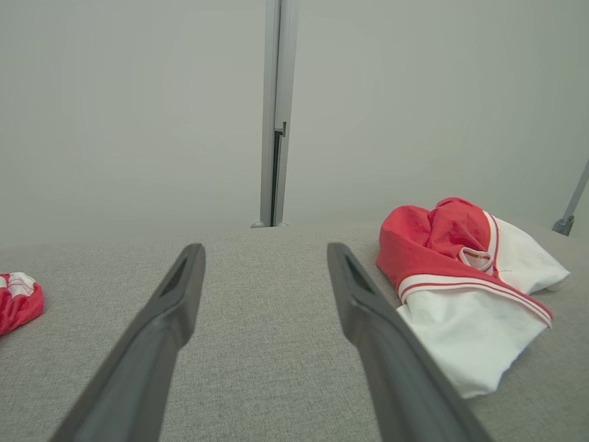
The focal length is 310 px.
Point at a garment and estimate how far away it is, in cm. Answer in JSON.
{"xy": [495, 256], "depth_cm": 36.6}
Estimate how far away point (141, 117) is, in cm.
67.0
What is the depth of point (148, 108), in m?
0.666
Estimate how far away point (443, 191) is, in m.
0.886
